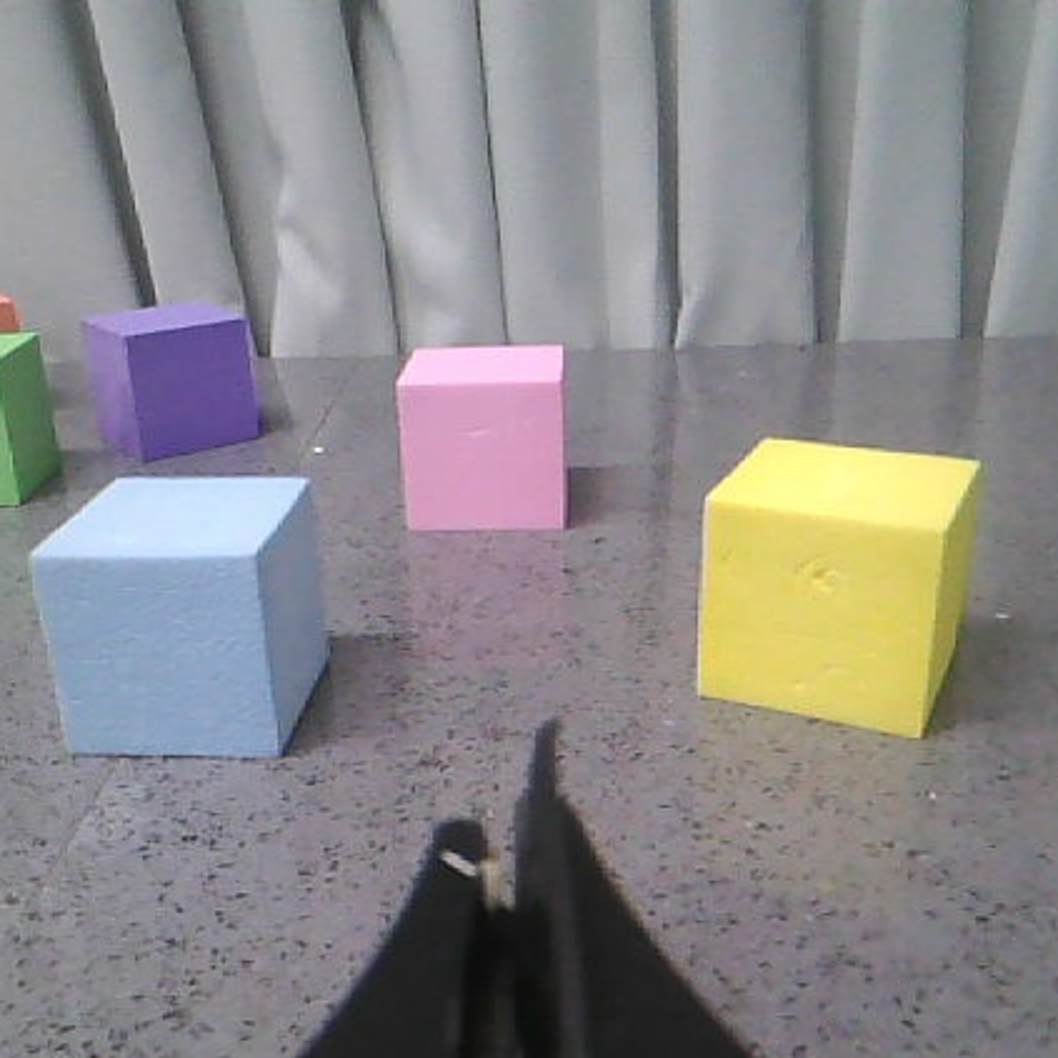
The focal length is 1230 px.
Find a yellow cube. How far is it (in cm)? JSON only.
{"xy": [841, 584], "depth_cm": 31.9}
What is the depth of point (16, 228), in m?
0.745
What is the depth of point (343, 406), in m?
0.662
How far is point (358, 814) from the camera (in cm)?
30.4
